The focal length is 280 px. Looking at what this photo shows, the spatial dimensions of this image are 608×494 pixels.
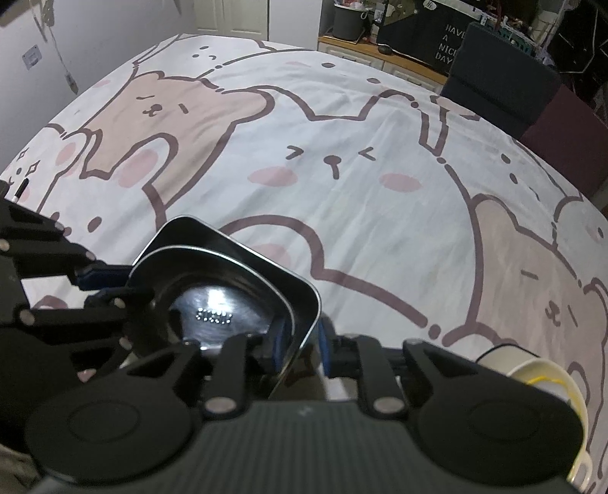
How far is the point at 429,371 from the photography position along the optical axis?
65 mm

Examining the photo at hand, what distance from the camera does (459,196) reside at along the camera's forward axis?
31.1 centimetres

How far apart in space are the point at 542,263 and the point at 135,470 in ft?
1.386

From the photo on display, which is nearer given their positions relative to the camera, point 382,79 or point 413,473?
point 413,473

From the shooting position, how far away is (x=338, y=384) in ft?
0.673

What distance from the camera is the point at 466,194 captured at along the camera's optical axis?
314 millimetres

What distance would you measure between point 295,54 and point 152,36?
0.728m

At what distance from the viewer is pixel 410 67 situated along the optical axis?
159.8 cm

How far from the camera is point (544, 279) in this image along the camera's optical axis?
26.4 cm

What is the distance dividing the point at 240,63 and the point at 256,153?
26.9 centimetres

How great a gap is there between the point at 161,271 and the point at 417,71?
208.6cm

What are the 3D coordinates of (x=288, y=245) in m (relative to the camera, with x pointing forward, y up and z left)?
(0.262, 0.001, 0.015)

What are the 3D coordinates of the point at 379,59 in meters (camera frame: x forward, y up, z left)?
(1.650, 1.339, -0.533)

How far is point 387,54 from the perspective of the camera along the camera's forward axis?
1618 mm

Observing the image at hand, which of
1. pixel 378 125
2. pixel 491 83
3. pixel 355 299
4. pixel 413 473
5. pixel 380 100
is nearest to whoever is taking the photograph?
pixel 413 473

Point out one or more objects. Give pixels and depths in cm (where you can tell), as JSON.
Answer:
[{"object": "rounder inner plate", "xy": [217, 305], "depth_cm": 17.9}, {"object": "pen", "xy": [22, 190]}, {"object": "squarish outer plate", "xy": [243, 251]}]

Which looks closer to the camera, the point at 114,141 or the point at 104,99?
the point at 114,141

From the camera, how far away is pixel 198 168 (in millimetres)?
303
